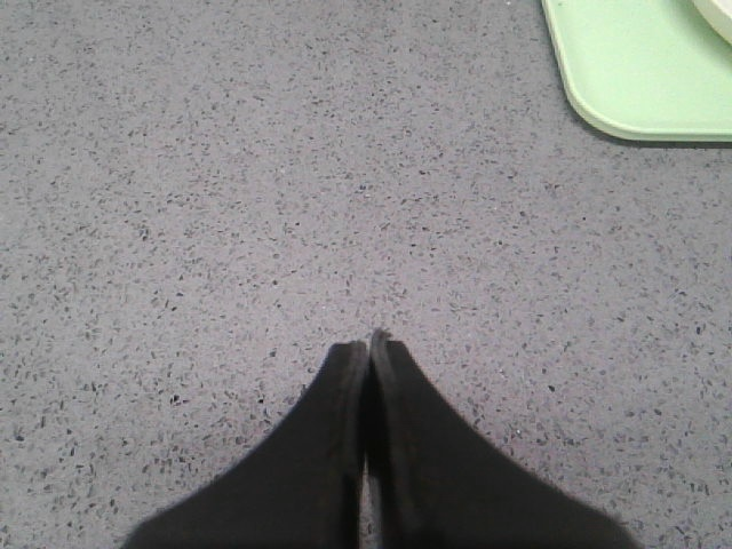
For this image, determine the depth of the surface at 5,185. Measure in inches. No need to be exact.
roughly 11 in
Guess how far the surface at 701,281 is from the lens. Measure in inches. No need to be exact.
roughly 10 in
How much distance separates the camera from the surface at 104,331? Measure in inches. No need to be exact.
roughly 9 in
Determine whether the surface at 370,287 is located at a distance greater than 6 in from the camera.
yes
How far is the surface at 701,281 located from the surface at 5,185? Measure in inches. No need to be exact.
roughly 13 in
